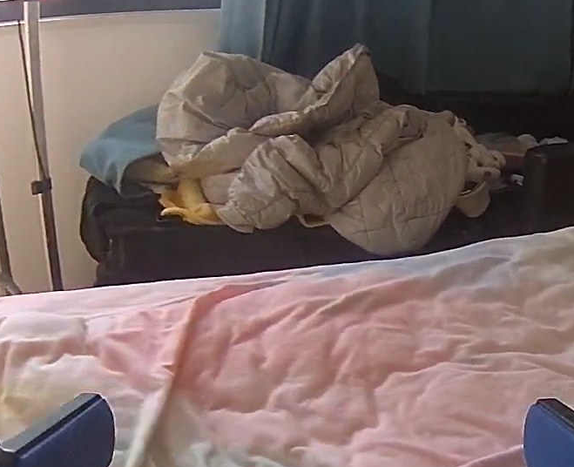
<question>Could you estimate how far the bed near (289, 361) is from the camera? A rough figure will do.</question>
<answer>22 inches</answer>
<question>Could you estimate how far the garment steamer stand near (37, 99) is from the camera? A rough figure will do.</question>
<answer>50 inches</answer>
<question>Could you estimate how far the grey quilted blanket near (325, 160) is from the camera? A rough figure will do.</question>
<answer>52 inches</answer>
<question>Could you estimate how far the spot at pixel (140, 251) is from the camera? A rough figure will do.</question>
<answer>49 inches</answer>
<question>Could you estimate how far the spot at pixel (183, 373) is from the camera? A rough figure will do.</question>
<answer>20 inches</answer>
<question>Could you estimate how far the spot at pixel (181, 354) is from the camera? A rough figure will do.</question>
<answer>21 inches</answer>
